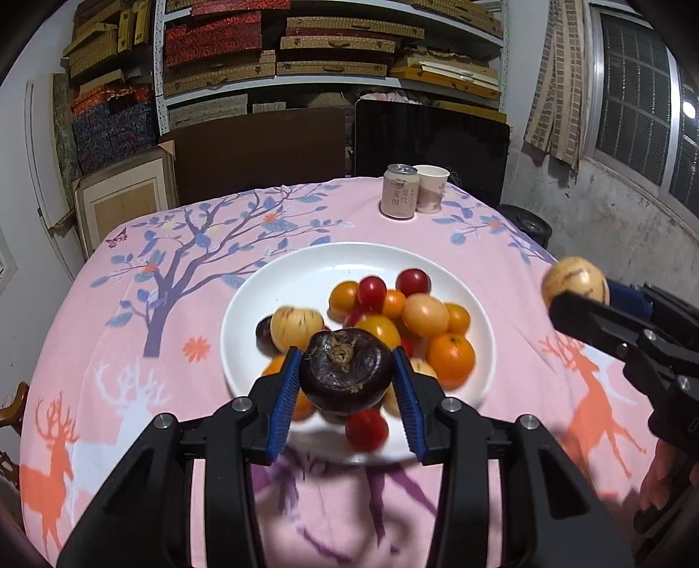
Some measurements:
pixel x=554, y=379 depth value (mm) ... 207
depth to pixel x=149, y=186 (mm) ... 940
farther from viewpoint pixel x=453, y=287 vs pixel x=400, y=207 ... pixel x=400, y=207
